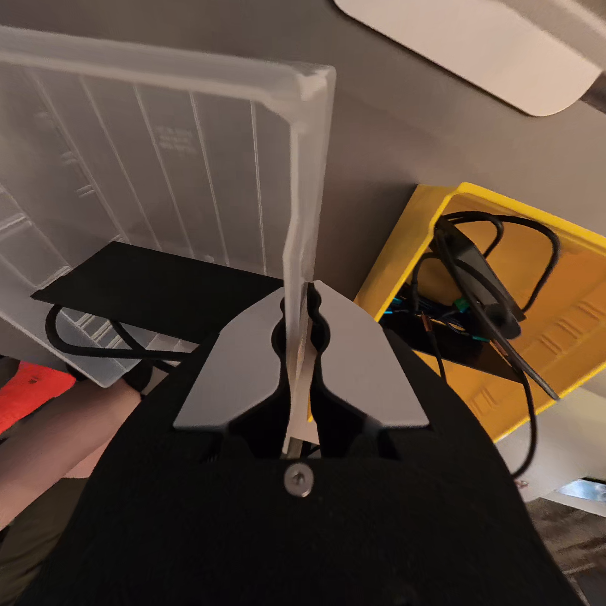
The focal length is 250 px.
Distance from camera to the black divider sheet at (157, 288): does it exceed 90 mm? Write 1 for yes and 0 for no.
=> 1
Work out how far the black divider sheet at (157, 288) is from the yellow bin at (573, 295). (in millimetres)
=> 388
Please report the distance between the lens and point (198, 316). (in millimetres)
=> 181
